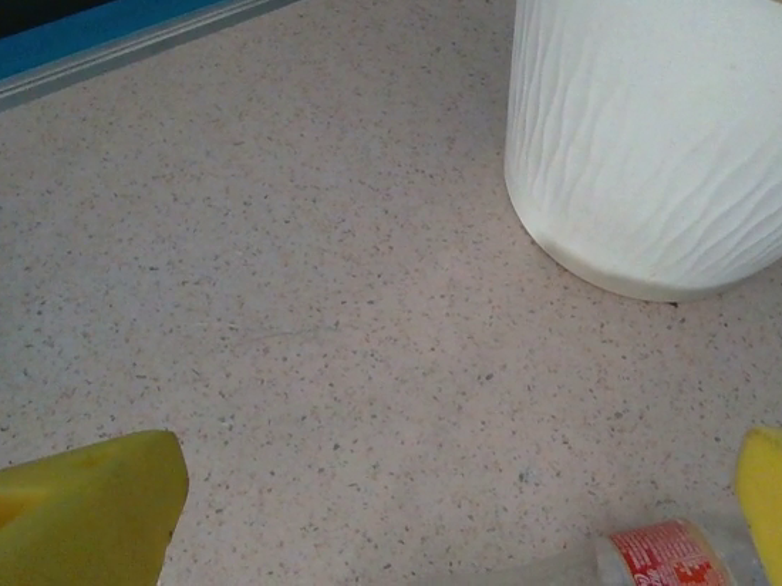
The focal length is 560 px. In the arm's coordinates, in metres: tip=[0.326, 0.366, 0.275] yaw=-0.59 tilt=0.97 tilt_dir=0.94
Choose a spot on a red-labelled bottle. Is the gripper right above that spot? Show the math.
Red-labelled bottle: pixel (673, 556)
Where the gripper would land: (433, 531)
Error right in the image ≈ 0.115 m
Error up in the image ≈ -0.014 m
Image right, in the arm's axes = (cos(yaw), sin(yaw)) = (cos(-0.59), sin(-0.59)) = (0.831, -0.556)
Image up, in the arm's axes = (-sin(yaw), cos(yaw)) = (0.556, 0.831)
Move = error right × image right + error up × image up = 0.115 × (0.831, -0.556) + (-0.014) × (0.556, 0.831) = (0.088, -0.076) m
Target = tip + move = (0.326, 0.366) + (0.088, -0.076) = (0.414, 0.290) m
Length of the move = √(0.088² + (-0.076)²) = 0.116 m
Lined up (within 0.02 m)? 0.116 ≥ 0.02, so no
